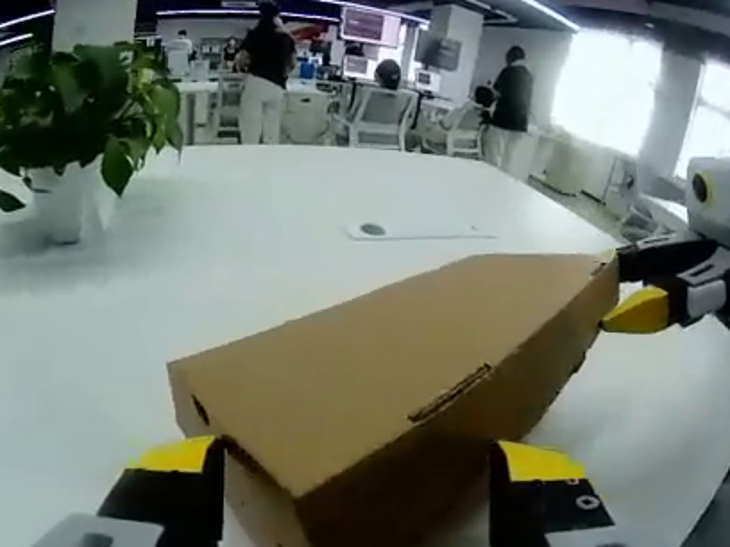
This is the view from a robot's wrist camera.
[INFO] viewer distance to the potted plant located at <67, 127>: 32.3 cm
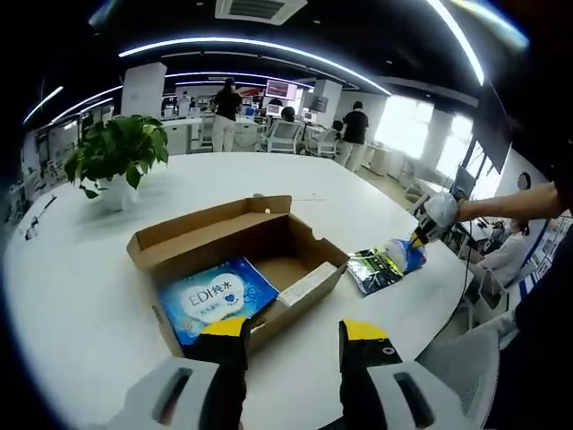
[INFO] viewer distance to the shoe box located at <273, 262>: 38.1 cm
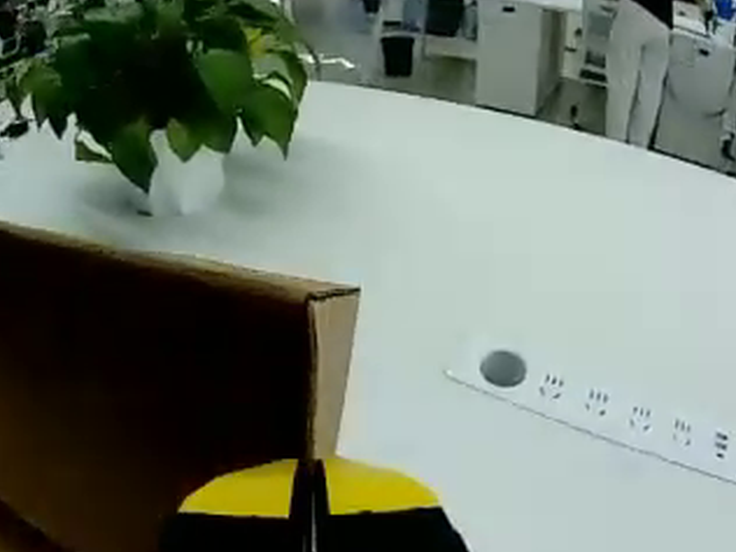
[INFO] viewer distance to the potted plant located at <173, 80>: 45.6 cm
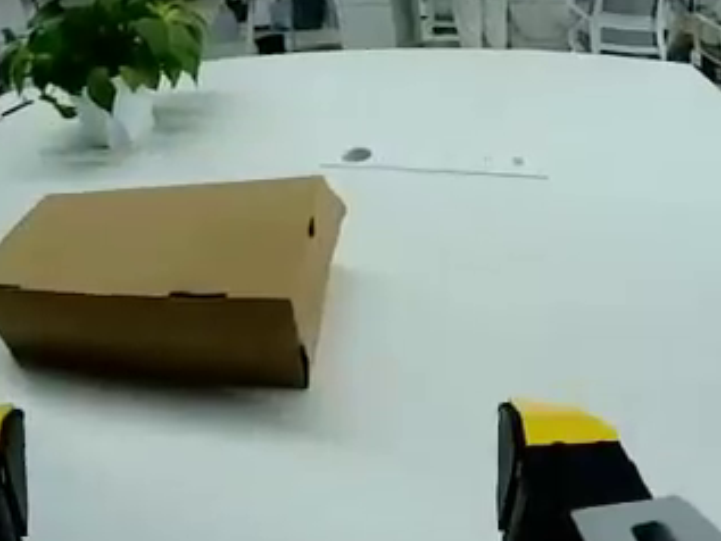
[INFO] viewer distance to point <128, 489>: 27.1 cm
